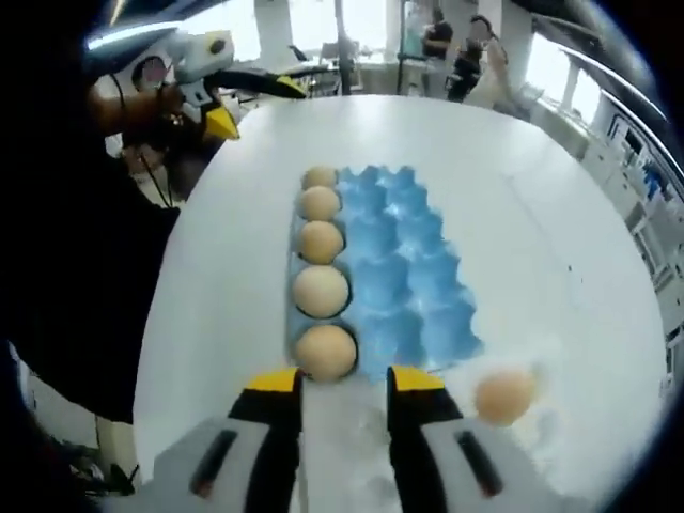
> what depth is pixel (448, 404) at
Use m. Roughly is fine.
0.07 m
> which one closer to camera, the loose egg at pixel (503, 394) or pixel (246, 344)?
The loose egg at pixel (503, 394)
> How far does pixel (444, 354) lie from the point of view of this shot? Use m. Roughly is fine.
0.14 m
> I'm checking: pixel (406, 104) further than 0.4 m from the camera? Answer yes or no.
Yes
> How far does the camera sit from pixel (248, 161)? Use m. Roughly is fine.
0.37 m
> For my depth test, please say which of pixel (343, 122) and pixel (250, 230) is the farther object.
Pixel (343, 122)
